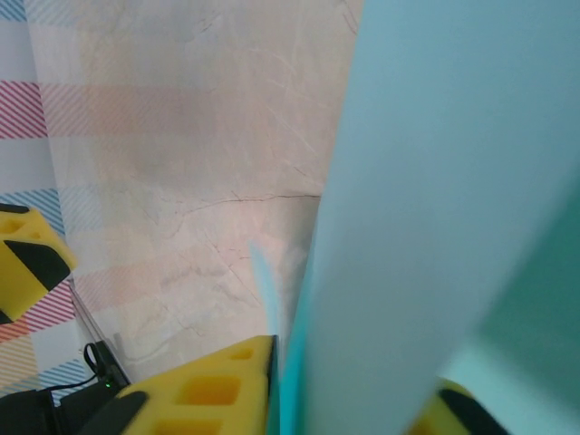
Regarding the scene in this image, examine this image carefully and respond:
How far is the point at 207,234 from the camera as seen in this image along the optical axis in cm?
19.9

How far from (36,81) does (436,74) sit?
2.261 feet

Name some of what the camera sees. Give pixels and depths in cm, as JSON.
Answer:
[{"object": "paper", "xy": [453, 180], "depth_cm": 8.6}]

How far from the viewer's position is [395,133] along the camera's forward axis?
0.098m

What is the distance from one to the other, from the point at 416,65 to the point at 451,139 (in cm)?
2.1

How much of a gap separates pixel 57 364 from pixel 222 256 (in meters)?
0.704

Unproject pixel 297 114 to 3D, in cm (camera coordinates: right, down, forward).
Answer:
(0.4, -3.7, 12.7)

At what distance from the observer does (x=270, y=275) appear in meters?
0.159

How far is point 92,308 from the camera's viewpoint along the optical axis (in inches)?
20.72

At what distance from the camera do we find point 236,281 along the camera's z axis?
18.2 centimetres

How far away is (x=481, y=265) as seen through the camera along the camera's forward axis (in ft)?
0.269

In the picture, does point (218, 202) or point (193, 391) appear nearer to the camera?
point (193, 391)

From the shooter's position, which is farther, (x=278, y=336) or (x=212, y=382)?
(x=278, y=336)

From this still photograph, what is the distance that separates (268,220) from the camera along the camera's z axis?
15.2 cm

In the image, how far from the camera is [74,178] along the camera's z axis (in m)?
0.453

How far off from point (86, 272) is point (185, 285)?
1.162 ft

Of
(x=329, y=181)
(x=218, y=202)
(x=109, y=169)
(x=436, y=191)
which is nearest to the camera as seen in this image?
(x=436, y=191)

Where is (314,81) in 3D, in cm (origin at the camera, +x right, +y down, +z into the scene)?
(0.9, -4.6, 11.9)
